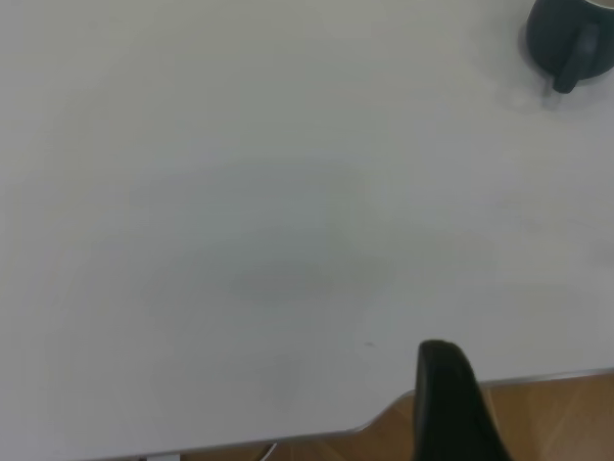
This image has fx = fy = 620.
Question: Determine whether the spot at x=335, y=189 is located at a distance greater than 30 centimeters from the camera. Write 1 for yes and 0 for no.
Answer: 1

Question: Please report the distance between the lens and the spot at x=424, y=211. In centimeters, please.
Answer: Maybe 49 centimeters.

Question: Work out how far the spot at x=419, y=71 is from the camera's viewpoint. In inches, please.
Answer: Its depth is about 21 inches.

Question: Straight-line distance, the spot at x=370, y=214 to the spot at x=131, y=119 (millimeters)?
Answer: Estimated: 205 millimeters.

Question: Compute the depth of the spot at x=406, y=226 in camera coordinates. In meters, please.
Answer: The spot at x=406, y=226 sits about 0.48 meters away.

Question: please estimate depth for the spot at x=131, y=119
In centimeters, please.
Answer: It's 50 centimeters away.

